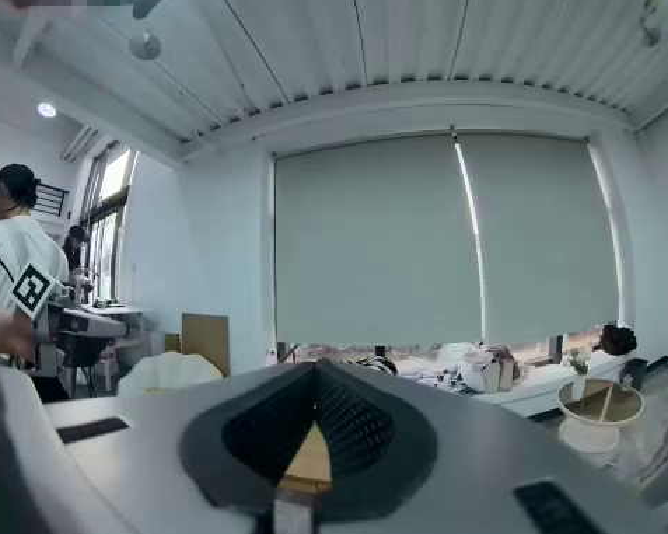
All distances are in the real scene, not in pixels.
Between the spot at x=165, y=299 and the spot at x=345, y=173, the distance is 234cm.
In the real scene, the spot at x=388, y=286 and the spot at x=151, y=133 are separated by 282cm, point to point.
Depth-wise, of the spot at x=241, y=309 and the spot at x=144, y=188, the nearer is the spot at x=241, y=309.
The distance separating the spot at x=144, y=188 and the spot at x=308, y=352 is roughly 316cm.
The front-to-back separation from the spot at x=388, y=286 back to the spot at x=308, y=352 is 50cm.
From the lens, the spot at x=165, y=299 is about 195cm away.
The scene depth at the spot at x=345, y=173 is 185cm.
